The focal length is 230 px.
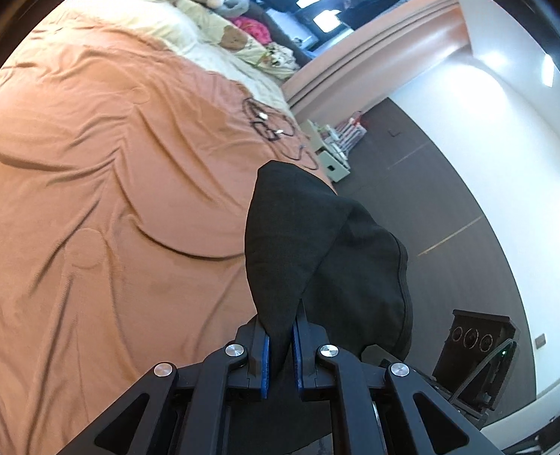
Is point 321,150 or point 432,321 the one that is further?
point 321,150

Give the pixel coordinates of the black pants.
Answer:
[314, 247]

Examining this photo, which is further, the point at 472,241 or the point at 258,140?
the point at 472,241

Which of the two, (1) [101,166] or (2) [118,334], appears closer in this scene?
(2) [118,334]

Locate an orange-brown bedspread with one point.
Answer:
[108,191]

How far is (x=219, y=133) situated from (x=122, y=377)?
52.5 centimetres

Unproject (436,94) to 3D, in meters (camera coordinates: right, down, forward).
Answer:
(1.354, -1.190, 1.406)

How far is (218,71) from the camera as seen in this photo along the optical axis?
0.794 meters

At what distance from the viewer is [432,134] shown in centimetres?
141.7

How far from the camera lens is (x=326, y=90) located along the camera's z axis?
5.022 feet

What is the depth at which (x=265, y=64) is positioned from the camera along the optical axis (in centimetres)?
135.3

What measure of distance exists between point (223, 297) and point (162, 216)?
0.143 meters

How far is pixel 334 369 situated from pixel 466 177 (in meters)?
1.753

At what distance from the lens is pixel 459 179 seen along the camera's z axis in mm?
1228

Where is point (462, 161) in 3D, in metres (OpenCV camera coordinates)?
(1.306, -0.503, 1.223)

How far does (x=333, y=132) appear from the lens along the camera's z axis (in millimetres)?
1608

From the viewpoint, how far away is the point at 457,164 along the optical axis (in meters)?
1.247

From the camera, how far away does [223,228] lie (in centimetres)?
38.0

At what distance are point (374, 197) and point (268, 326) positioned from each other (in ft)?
5.821
